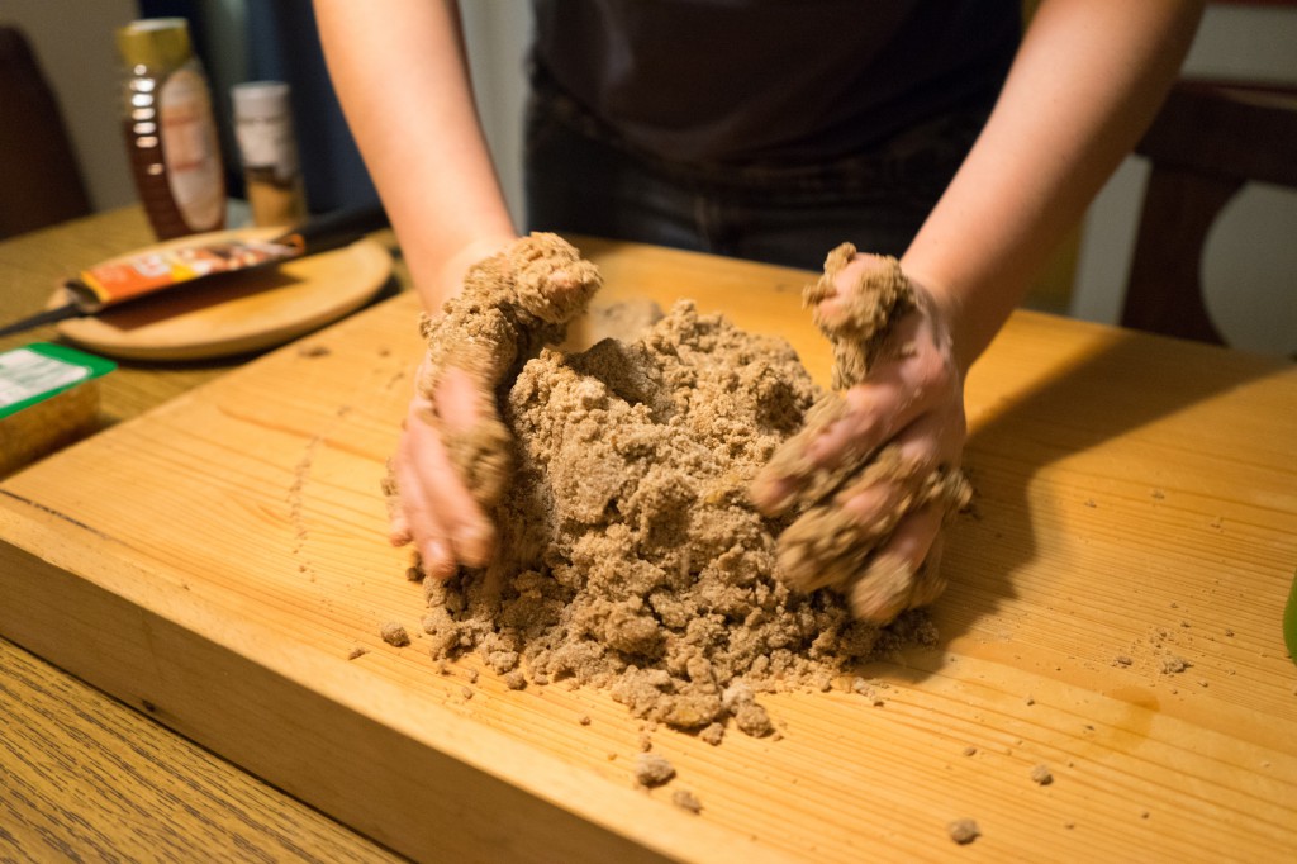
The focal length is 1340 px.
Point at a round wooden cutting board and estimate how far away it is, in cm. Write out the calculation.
Pixel: (236, 307)
Endpoints: (65, 337), (389, 270)
Size in the image = sqrt((389 - 65)^2 + (337 - 270)^2) = 331 px
Actual size ≈ 25.6 cm
Distance from the camera = focal length * actual size / size in the image = 1340 * 25.6 / 331 = 103.6 cm
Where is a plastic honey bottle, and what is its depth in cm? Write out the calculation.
Pixel: (171, 127)
Endpoints: (151, 18), (190, 231)
Size in the image = sqrt((190 - 151)^2 + (231 - 18)^2) = 217 px
Actual size ≈ 18.7 cm
Distance from the camera = focal length * actual size / size in the image = 1340 * 18.7 / 217 = 115.5 cm
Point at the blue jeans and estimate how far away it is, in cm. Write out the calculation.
Pixel: (735, 195)
Endpoints: (528, 183), (936, 195)
Size in the image = sqrt((936 - 528)^2 + (195 - 183)^2) = 408 px
Actual size ≈ 32.4 cm
Distance from the camera = focal length * actual size / size in the image = 1340 * 32.4 / 408 = 106.4 cm
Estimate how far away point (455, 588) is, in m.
0.717
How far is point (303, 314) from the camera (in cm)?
102.8
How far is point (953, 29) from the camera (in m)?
0.964
